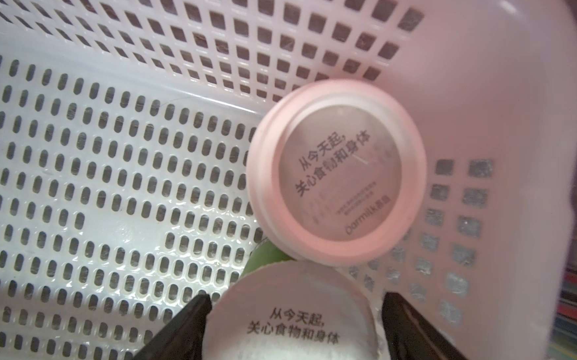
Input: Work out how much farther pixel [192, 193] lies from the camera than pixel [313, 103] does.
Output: 0.073 m.
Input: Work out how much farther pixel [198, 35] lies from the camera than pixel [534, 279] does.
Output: 0.039 m.
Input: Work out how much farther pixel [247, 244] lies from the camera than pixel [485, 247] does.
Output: 0.082 m.
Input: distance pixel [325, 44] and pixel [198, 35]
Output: 0.059 m.
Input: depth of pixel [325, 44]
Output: 0.094 m.
